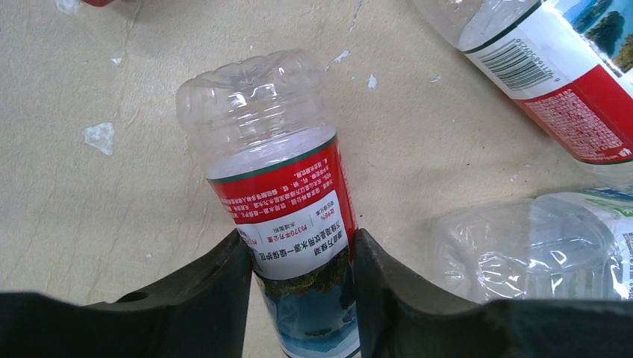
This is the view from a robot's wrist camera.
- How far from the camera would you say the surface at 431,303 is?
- 6.7 cm.
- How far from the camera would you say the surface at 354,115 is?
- 18.3 cm.
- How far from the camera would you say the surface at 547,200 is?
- 18.4 cm.
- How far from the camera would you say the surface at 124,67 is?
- 16.6 cm.
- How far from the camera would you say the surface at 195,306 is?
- 7.1 cm.
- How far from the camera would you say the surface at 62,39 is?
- 16.1 cm.
